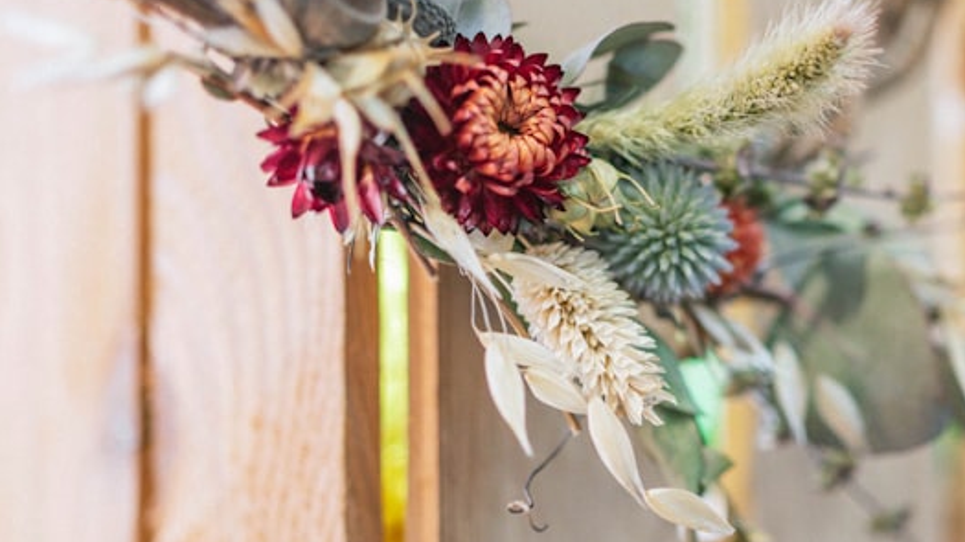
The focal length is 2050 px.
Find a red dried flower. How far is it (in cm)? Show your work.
Position in the image: (497, 135)
Edges: (486, 39), (511, 228)
Apparent size = sqrt((511 - 486)^2 + (228 - 39)^2) = 191 px
Physical size: about 4.3 cm
Depth = focal length * physical size / apparent size = 2050 * 4.3 / 191 = 46.2 cm
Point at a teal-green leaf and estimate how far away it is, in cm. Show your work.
Position in the image: (870, 350)
Edges: (824, 261), (919, 445)
Apparent size = sqrt((919 - 824)^2 + (445 - 261)^2) = 207 px
Physical size: about 6.0 cm
Depth = focal length * physical size / apparent size = 2050 * 6.0 / 207 = 59.4 cm
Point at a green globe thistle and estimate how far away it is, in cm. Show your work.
Position in the image: (668, 236)
Edges: (657, 302), (681, 168)
Apparent size = sqrt((681 - 657)^2 + (302 - 168)^2) = 136 px
Physical size: about 3.4 cm
Depth = focal length * physical size / apparent size = 2050 * 3.4 / 136 = 51.2 cm
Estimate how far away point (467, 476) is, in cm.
56.8
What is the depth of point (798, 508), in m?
0.70
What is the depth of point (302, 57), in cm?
43.3
